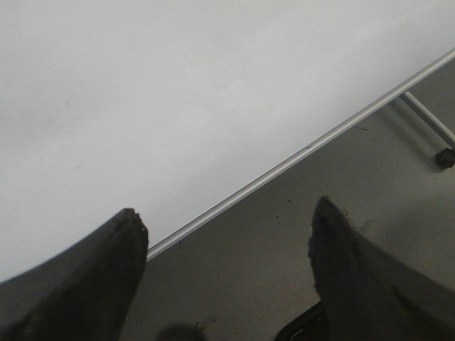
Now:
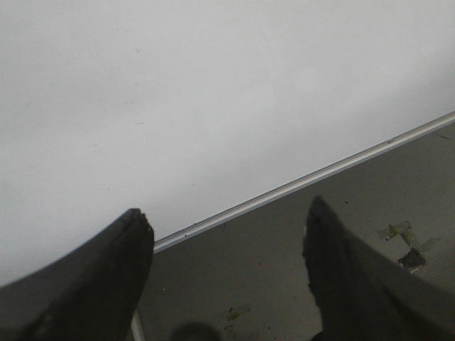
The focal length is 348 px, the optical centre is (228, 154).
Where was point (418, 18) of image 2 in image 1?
[314, 44]
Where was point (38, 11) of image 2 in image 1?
out of view
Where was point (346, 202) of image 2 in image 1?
[290, 201]
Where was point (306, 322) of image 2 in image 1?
[270, 321]
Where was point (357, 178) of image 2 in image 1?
[296, 177]
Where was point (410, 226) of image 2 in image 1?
[347, 213]
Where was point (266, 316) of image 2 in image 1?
[232, 323]
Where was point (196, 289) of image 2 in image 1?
[160, 311]
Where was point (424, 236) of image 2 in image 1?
[360, 220]
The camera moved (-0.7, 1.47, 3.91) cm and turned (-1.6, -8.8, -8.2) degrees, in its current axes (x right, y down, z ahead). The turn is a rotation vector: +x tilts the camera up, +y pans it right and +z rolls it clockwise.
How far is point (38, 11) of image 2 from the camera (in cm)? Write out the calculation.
Match in image 1: out of view, so can't triangulate
Estimated depth ~ 26.5 cm
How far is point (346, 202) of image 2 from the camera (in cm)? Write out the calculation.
Match in image 1: (290, 201)
Lens distortion: small
Without the rotation = (290, 201) rotated by (1.6, 8.8, 8.2) degrees = (340, 205)
Parallax in x = 340 - 346 = -6 px, too small to triangulate
Estimated depth ~ 114.3 cm
